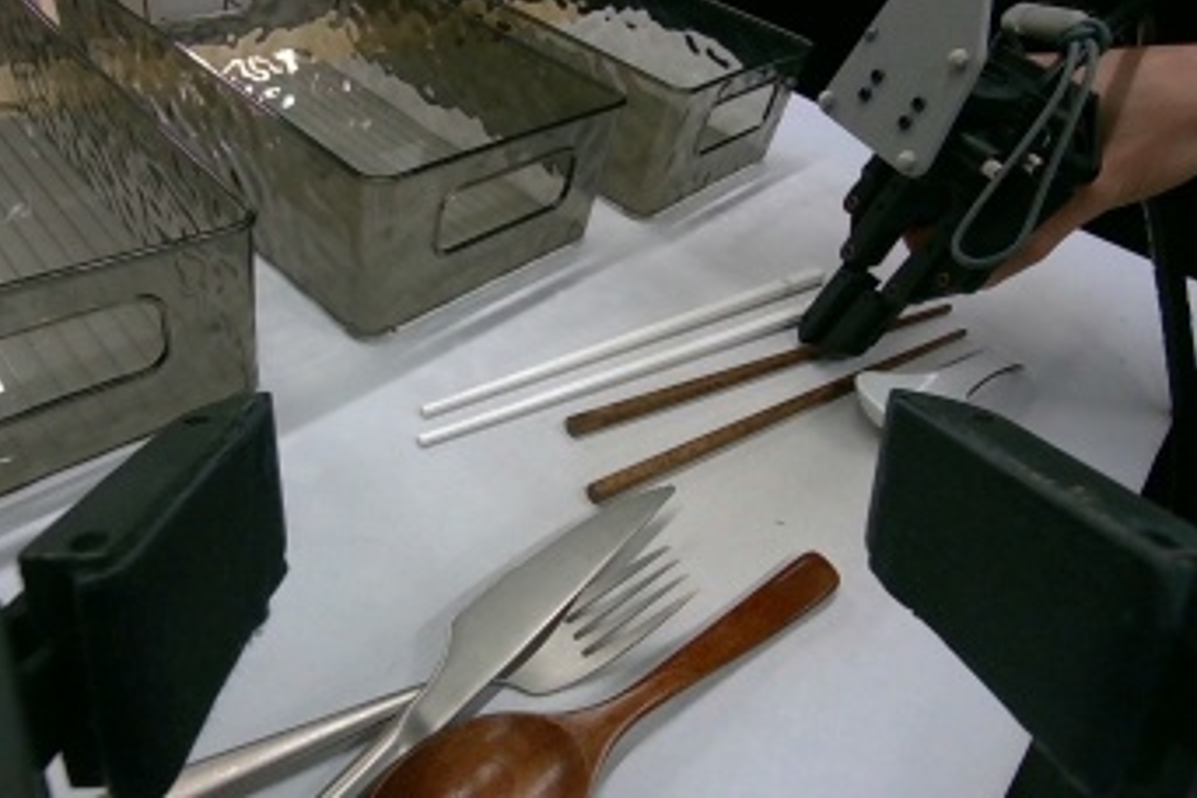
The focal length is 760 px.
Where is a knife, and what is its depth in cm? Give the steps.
Pixel: (505, 621)
Edge pixels: (464, 609), (514, 659)
Apparent size = √((514 − 464)² + (659 − 609)²) = 71 px
Real size ≈ 2.0 cm
Distance from the camera = focal length × real size / apparent size = 760 × 2.0 / 71 = 21.4 cm
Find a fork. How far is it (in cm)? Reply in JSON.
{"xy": [603, 628], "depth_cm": 23.6}
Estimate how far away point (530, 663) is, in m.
0.23
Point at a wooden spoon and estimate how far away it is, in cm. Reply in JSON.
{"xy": [516, 754], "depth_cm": 19.3}
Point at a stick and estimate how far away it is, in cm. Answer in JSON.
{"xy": [715, 439], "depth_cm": 30.7}
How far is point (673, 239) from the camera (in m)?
0.42
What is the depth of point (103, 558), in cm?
6.2
